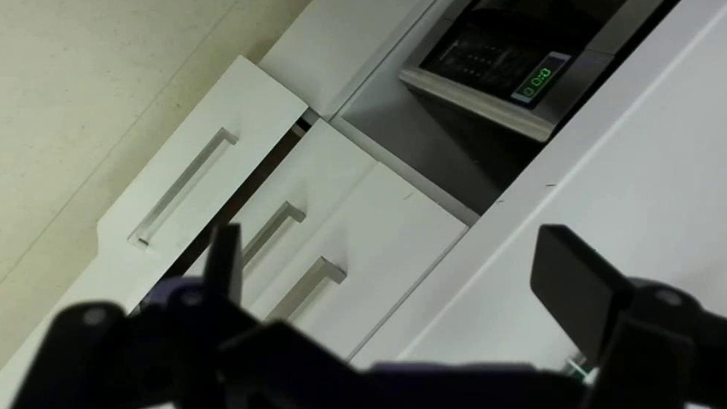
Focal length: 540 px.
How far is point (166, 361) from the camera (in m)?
0.11
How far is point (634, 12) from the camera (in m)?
0.55
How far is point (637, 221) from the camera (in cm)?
48.8
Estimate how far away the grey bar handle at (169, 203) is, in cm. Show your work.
Actual span ~ 25.4 cm
Endpoints: (135, 244), (230, 133)
Span in pixels = sqrt((230 - 135)**2 + (244 - 133)**2) = 146 px
Depth = focal length * actual span / span in pixels = 540 * 25.4 / 146 = 93.9 cm
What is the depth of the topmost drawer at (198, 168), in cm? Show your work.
Actual span ~ 43.1 cm
Endpoints: (118, 262), (274, 80)
Span in pixels = sqrt((274 - 118)**2 + (262 - 80)**2) = 240 px
Depth = focal length * actual span / span in pixels = 540 * 43.1 / 240 = 97.0 cm
